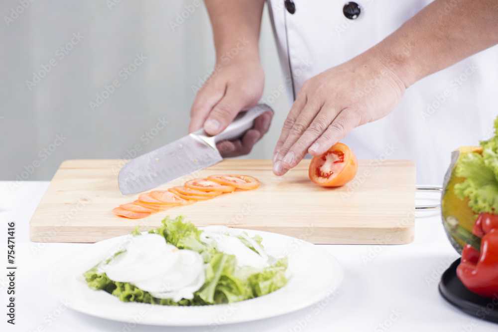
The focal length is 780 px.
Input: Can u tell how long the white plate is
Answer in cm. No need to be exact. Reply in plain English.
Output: Roughly 23 cm at its longest.
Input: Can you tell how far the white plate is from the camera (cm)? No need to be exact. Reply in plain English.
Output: About 60 cm from the camera.
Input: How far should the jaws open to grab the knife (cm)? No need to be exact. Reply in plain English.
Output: 4 cm wide.
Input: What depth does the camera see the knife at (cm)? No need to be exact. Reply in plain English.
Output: Depth: 97 cm.
